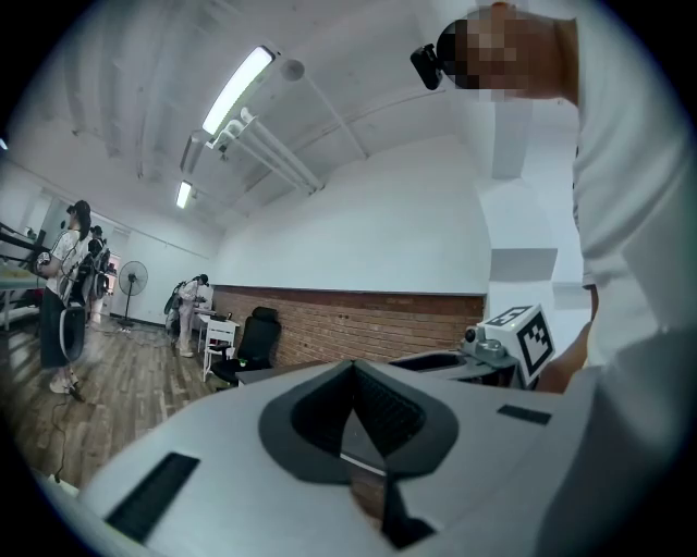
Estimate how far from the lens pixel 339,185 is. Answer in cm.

About 181.3 cm.

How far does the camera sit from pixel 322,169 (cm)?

The camera is 202.2 cm from pixel 322,169.

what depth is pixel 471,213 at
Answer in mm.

972 mm, roughly.

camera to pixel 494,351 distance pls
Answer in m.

Its depth is about 0.139 m.

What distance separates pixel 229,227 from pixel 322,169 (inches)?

It's about 142.0 in.

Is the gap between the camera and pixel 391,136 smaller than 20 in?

No.

